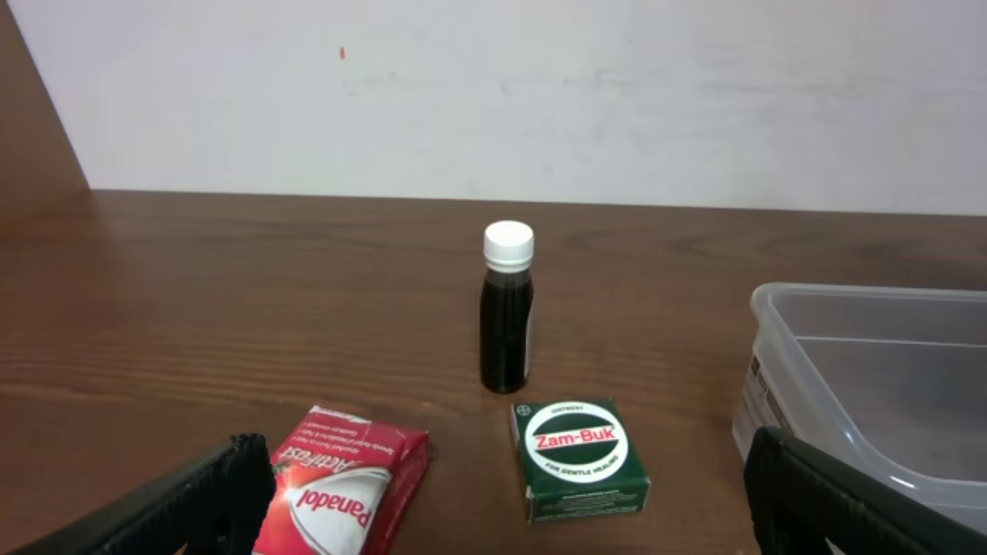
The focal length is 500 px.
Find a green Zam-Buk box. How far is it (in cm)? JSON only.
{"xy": [582, 460], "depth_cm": 26.6}
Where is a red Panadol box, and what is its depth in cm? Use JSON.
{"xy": [343, 486], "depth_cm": 23.8}
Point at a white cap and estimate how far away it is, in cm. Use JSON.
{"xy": [509, 245], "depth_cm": 28.7}
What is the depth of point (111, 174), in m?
0.642
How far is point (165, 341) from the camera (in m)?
0.387
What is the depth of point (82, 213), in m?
0.590
